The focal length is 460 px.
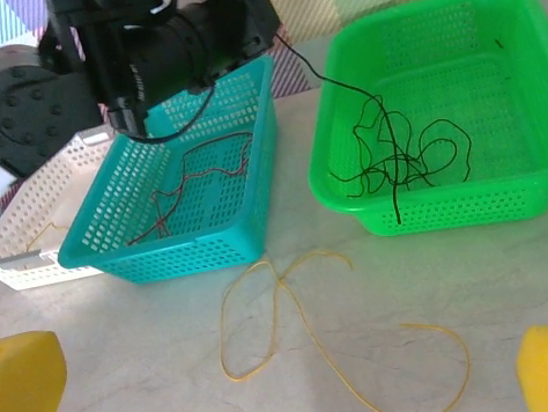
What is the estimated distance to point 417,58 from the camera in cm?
66.7

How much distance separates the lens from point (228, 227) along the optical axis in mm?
460

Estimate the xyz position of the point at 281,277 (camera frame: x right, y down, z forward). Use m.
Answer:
(0.009, 0.082, 0.532)

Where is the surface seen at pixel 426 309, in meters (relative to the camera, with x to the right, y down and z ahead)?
(0.145, 0.098, 0.435)

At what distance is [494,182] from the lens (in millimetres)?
380

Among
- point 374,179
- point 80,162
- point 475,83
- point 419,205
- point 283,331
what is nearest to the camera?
point 419,205

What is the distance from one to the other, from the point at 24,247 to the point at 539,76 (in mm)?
780

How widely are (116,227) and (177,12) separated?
392 mm

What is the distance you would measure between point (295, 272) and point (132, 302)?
0.229m

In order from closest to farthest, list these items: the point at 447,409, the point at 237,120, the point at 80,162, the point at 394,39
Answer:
the point at 447,409 < the point at 394,39 < the point at 237,120 < the point at 80,162

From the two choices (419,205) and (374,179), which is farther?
(374,179)

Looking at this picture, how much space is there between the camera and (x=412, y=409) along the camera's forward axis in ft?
1.263

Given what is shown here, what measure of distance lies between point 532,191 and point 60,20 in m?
0.380

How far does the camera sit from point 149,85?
0.292 metres

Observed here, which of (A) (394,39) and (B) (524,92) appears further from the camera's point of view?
(A) (394,39)

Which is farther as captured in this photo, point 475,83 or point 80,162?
point 80,162

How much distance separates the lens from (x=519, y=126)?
523 mm

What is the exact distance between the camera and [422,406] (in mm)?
382

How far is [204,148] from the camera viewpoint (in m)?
0.772

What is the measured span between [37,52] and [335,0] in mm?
506

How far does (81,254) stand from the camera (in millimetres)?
571

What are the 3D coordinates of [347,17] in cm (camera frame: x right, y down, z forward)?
(11.4, -29.3, 68.9)

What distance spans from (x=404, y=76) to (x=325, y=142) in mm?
251
